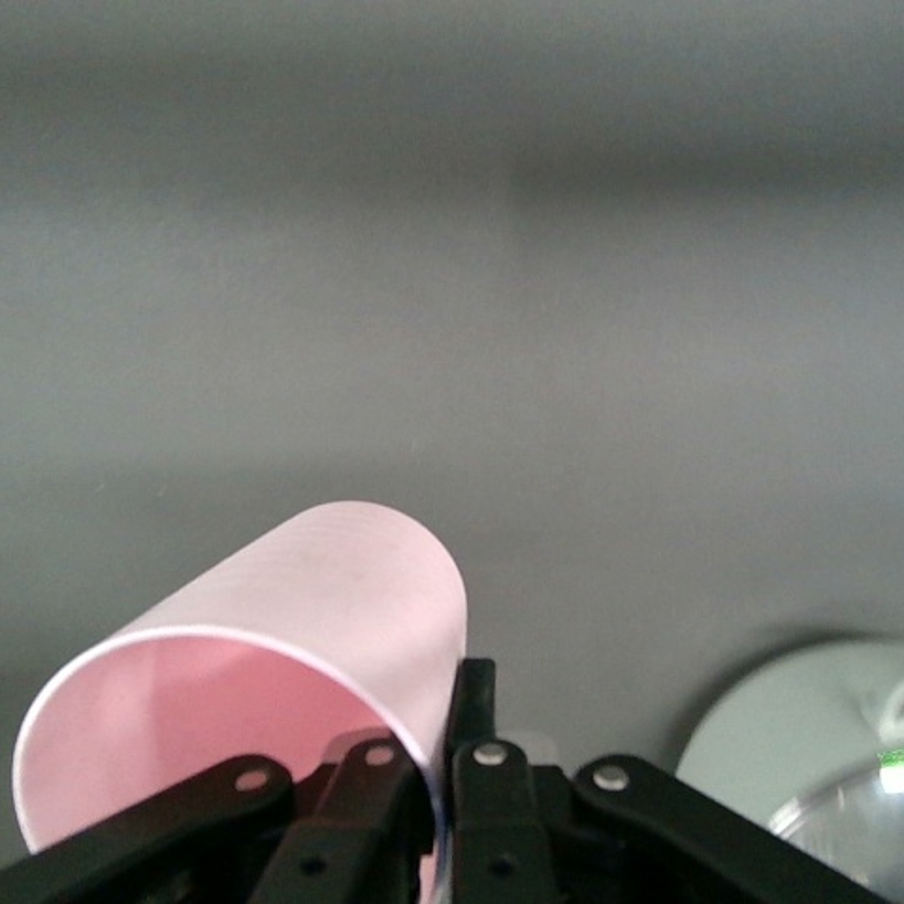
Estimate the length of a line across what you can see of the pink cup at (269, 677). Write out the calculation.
Physical size ≈ 7.0 cm
Edges: (54, 676), (453, 678)
Apparent size = √((453 − 54)² + (678 − 676)²) = 399 px
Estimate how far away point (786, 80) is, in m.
0.41
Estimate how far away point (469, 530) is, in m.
0.47
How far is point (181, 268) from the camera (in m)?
0.45
